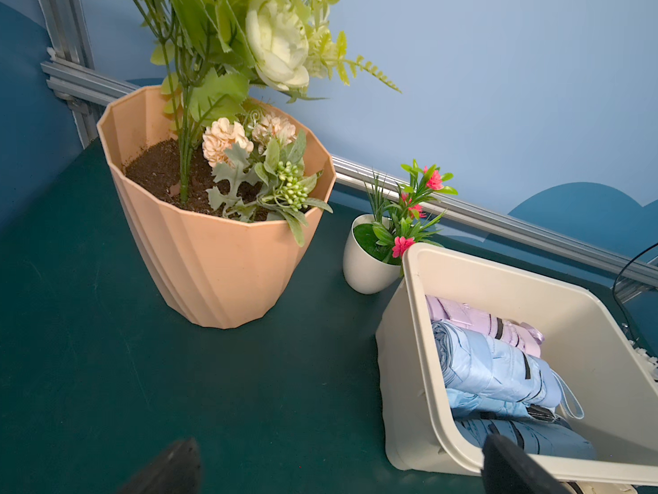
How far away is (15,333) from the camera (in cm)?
28.5

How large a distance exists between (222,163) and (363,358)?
0.880 feet

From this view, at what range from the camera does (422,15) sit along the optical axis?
0.401 meters

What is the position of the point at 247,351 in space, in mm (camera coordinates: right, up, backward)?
(-92, -112, -336)

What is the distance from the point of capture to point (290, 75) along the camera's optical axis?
20.6cm

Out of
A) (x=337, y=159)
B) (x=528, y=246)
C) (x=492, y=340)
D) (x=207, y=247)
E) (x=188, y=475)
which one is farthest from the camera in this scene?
(x=528, y=246)

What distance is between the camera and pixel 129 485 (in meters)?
0.071

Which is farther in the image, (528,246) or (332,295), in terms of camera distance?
(528,246)

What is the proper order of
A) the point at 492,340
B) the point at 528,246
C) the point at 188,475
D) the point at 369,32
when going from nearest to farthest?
the point at 188,475 < the point at 492,340 < the point at 369,32 < the point at 528,246

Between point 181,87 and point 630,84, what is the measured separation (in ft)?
1.918

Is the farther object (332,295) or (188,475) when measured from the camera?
(332,295)

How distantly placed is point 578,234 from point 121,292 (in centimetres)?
80.0

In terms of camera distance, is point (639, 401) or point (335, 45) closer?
point (335, 45)

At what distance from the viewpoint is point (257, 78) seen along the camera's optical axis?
21.9cm

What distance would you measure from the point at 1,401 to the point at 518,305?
546mm

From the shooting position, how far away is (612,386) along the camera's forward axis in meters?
0.323

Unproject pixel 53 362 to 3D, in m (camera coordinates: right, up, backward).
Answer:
(-0.254, -0.100, -0.278)

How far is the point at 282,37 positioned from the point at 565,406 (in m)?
0.454

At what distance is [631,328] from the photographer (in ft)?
1.975

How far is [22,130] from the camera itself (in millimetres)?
395

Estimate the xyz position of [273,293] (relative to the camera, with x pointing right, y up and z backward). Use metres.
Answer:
(-0.058, -0.048, -0.319)

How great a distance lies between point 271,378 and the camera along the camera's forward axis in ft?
1.063
